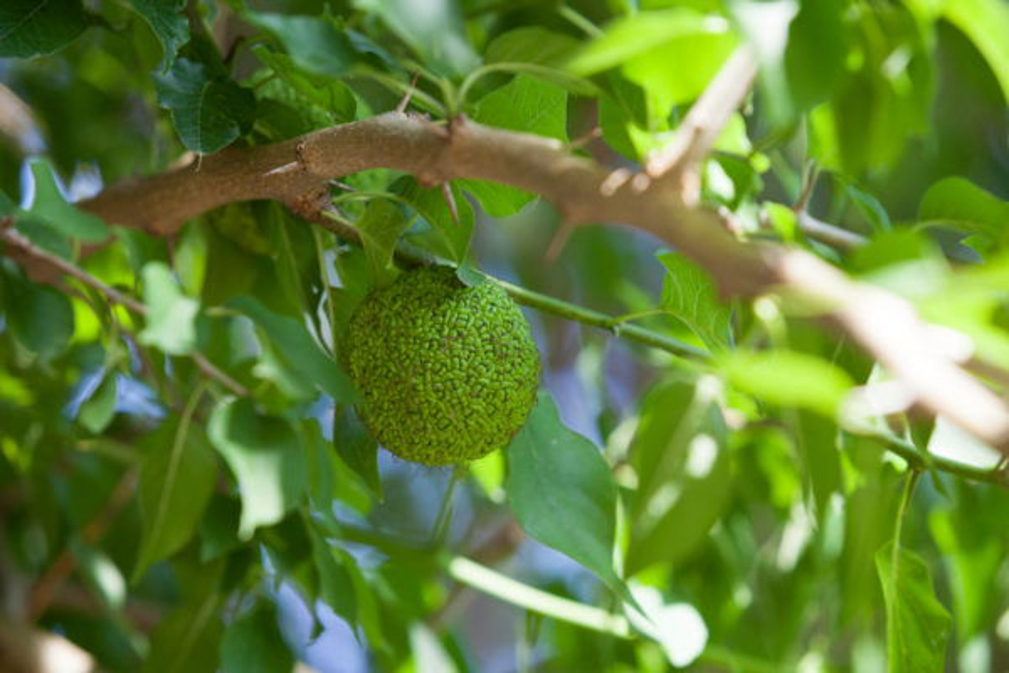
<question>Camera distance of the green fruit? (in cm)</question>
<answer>The green fruit lies at roughly 81.9 cm from the camera.</answer>
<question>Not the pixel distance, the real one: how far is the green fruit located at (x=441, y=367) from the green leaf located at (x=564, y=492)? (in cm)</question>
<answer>Taking depth into account, the green fruit located at (x=441, y=367) and the green leaf located at (x=564, y=492) are 10.1 cm apart.</answer>
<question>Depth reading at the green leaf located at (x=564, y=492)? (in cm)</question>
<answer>Seen from the camera, the green leaf located at (x=564, y=492) lies at a depth of 85.6 cm.</answer>
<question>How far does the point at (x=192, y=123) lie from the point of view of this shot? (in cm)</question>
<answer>From the viewpoint of this photo, the point at (x=192, y=123) is 79.8 cm away.</answer>
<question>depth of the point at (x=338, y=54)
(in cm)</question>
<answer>Looking through the camera, the point at (x=338, y=54) is about 70.4 cm away.</answer>
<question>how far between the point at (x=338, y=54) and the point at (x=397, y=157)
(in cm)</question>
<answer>The point at (x=338, y=54) and the point at (x=397, y=157) are 5.4 cm apart.</answer>
